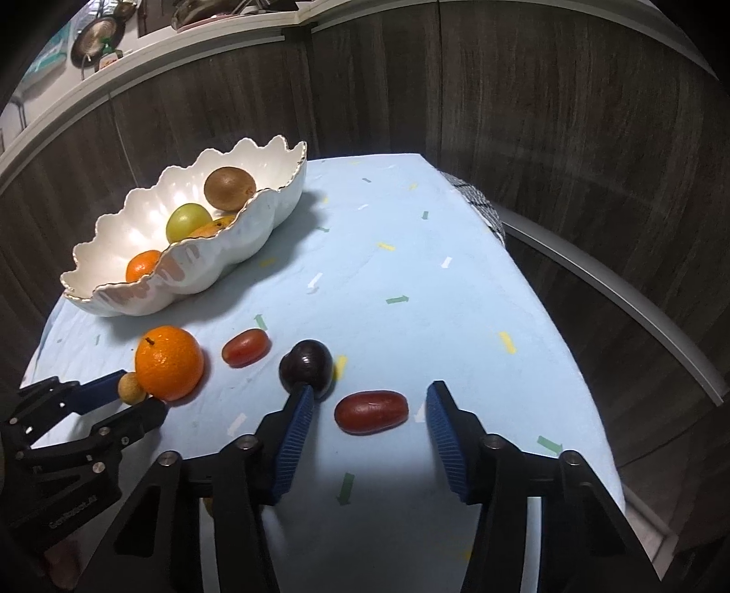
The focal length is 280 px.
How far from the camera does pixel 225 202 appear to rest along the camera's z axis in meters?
0.254

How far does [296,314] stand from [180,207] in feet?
0.541

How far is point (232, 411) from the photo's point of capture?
0.437ft

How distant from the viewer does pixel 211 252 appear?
0.155 metres

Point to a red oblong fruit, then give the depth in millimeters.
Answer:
[371, 412], 115 millimeters

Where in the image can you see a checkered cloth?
[479, 205]

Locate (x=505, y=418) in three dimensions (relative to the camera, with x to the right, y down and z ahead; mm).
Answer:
(66, 50, 118)

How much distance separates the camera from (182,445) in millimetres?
119

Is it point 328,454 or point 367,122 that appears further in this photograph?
point 367,122

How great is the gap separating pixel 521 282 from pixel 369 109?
0.445 meters

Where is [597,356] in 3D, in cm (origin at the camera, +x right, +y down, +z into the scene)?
(34.6, 6.3, 31.9)

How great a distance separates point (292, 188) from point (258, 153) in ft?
0.498

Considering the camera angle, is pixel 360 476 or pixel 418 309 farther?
pixel 418 309

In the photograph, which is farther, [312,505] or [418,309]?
[418,309]

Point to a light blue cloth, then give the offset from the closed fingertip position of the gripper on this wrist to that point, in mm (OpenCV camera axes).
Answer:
(434, 273), offset (44, -65, 60)

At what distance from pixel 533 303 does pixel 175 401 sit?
233 mm

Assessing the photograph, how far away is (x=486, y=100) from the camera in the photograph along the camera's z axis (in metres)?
0.258

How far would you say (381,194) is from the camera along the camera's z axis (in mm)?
280

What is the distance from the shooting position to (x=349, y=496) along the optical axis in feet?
0.336

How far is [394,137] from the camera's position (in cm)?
42.2

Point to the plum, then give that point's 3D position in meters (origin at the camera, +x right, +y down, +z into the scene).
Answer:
[306,367], at (-0.028, 0.024, 0.123)
